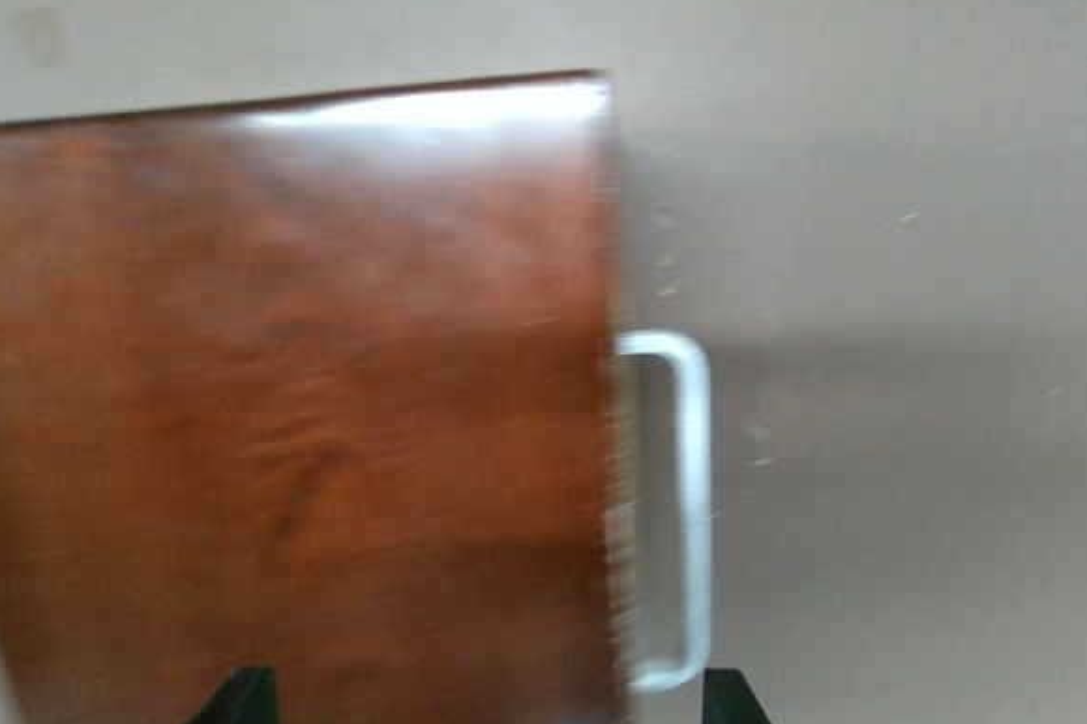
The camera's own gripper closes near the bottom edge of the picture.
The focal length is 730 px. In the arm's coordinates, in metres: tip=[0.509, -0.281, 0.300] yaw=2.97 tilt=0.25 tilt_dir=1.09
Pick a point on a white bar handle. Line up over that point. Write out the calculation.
White bar handle: pixel (677, 347)
Going straight down, the gripper lands at: (527, 509)
Gap right in the picture ≈ 0.074 m
Gap up in the picture ≈ 0.011 m
Picture right, in the arm's axes = (cos(yaw), sin(yaw)) = (cos(2.97), sin(2.97)) = (-0.985, 0.171)
Picture up, in the arm's axes = (-sin(yaw), cos(yaw)) = (-0.171, -0.985)
Move = gap right × picture right + gap up × picture up = 0.074 × (-0.985, 0.171) + 0.011 × (-0.171, -0.985) = (-0.075, 0.002) m
Goal = tip + move = (0.509, -0.281) + (-0.075, 0.002) = (0.434, -0.279) m
Distance to move = √((-0.075)² + 0.002²) = 0.075 m
Lined up before the move (within 0.02 m)? 0.075 ≥ 0.02, so no
